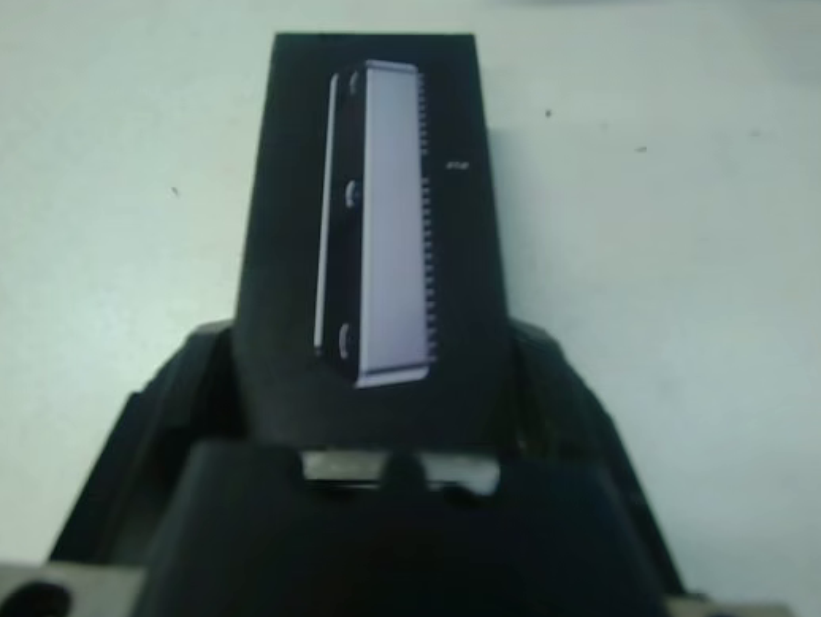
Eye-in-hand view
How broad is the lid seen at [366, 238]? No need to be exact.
55 mm
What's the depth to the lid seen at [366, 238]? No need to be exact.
102 mm
